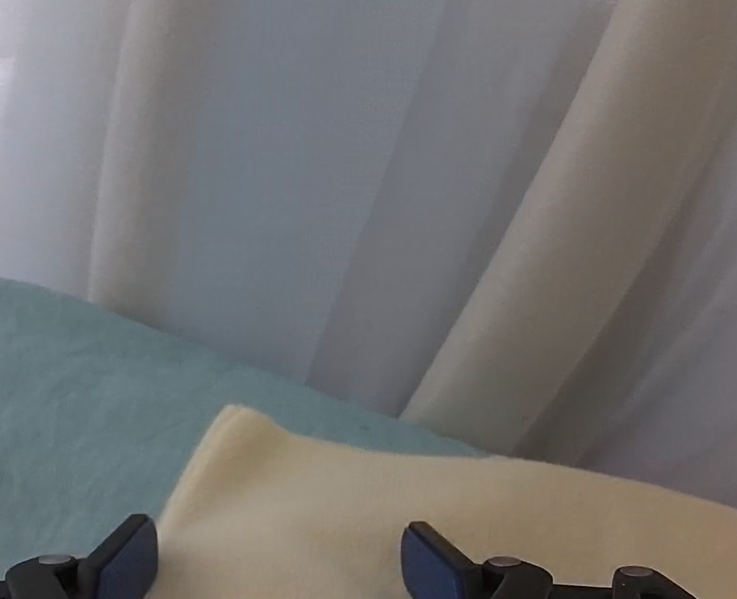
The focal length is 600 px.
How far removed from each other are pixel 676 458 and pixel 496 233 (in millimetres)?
231

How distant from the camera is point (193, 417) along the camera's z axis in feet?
0.73

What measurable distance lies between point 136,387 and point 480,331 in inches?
5.99

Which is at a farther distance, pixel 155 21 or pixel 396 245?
pixel 396 245

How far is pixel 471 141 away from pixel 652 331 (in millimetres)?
154

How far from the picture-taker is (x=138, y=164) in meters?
0.26

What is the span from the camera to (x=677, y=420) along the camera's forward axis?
1.197ft

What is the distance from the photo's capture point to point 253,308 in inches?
11.66

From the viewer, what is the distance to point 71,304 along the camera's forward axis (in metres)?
0.26

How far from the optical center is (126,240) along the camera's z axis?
27.2 centimetres

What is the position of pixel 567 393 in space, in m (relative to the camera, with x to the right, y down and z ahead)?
(0.108, 0.047, 0.311)

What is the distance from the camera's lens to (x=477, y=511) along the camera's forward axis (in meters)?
0.19

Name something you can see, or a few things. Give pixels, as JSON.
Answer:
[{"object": "cream garment", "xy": [442, 518]}]

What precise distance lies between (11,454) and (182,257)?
0.440 feet

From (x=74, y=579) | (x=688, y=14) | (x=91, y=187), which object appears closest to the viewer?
(x=74, y=579)

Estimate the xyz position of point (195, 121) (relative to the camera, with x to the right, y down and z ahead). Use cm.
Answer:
(-7.3, -8.0, 25.2)

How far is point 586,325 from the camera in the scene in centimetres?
28.1

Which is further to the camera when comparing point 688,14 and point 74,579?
point 688,14
